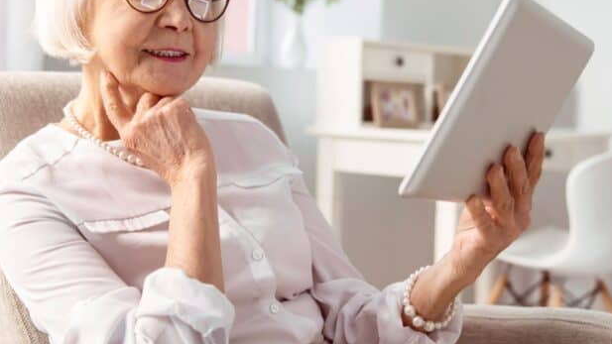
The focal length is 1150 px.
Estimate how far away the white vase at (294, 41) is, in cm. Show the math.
Endpoints: (296, 13), (291, 70)
Actual size ≈ 17.3 cm
Size in pixels = √((296 − 291)² + (70 − 13)²) = 57 px
Distance = focal length × actual size / size in pixels = 1150 × 17.3 / 57 = 349.0 cm
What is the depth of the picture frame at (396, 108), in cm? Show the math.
Endpoints: (368, 104), (424, 104)
Actual size ≈ 16.6 cm
Size in pixels = 424 − 368 = 56 px
Distance = focal length × actual size / size in pixels = 1150 × 16.6 / 56 = 340.9 cm
